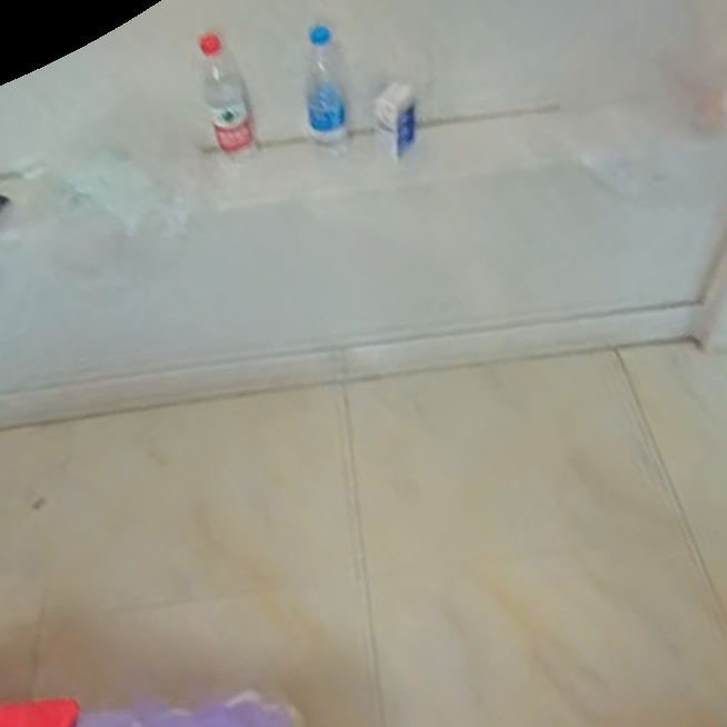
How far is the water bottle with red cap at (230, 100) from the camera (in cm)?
124.2
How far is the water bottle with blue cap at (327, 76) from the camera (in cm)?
123.2
